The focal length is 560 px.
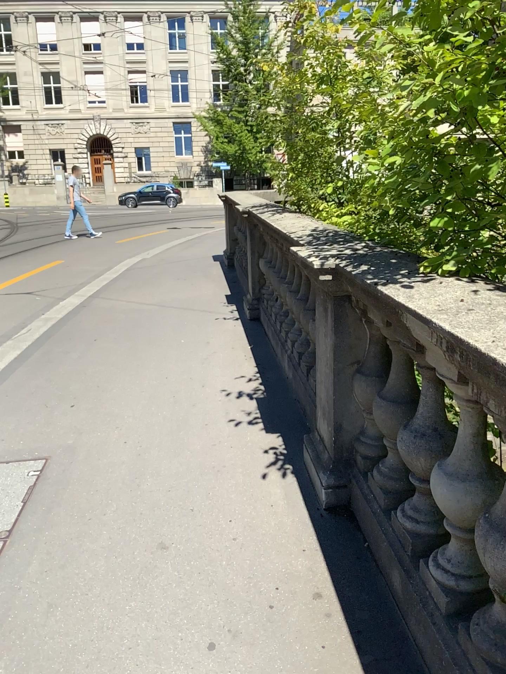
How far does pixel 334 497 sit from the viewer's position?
2.33m

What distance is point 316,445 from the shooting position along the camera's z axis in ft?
8.59

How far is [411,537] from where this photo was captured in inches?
70.6

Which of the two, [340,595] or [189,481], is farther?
[189,481]

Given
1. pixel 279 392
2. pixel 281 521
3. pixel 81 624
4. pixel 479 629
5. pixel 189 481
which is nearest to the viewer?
pixel 479 629

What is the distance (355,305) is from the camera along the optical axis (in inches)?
87.6

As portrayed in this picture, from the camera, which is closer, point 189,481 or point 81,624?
point 81,624

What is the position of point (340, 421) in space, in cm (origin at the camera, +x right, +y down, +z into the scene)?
(36, 36, 238)

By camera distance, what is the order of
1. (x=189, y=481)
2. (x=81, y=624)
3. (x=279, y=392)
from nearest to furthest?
(x=81, y=624) → (x=189, y=481) → (x=279, y=392)

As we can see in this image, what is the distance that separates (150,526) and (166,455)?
0.62m

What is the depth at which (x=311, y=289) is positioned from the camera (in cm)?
268

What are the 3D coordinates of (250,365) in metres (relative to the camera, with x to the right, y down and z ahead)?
(-0.03, 0.23, 4.26)

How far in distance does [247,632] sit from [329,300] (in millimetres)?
1255

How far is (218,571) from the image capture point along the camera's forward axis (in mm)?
2035

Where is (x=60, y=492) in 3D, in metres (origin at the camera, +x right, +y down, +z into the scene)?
(-0.90, 0.73, 2.62)

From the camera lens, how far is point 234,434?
3.13 meters

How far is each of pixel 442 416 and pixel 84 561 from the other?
4.67 ft

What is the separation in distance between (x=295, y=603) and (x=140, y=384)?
2321 millimetres

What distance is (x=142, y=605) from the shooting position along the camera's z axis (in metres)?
1.89

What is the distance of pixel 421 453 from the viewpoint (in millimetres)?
1710

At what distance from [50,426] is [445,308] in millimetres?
2663

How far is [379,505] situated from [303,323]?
1.48 m
